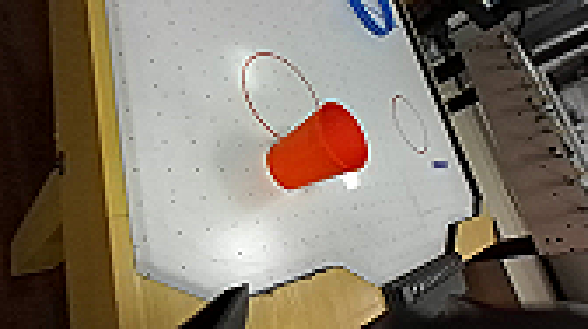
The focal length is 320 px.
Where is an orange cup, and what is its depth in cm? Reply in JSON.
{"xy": [320, 152], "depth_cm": 27.9}
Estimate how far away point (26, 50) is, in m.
0.94
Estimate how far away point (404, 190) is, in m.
0.51
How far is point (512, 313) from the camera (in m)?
0.10
